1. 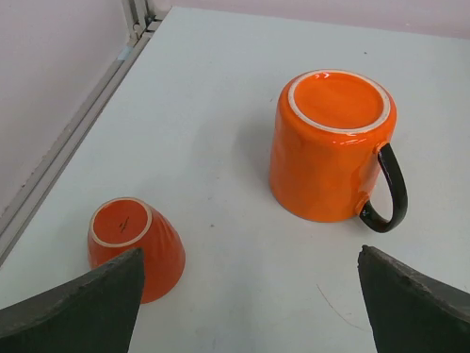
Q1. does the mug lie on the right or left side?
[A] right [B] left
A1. [A]

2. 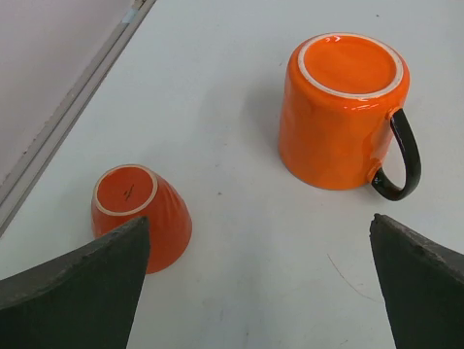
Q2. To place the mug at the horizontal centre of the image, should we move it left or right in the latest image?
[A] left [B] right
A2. [A]

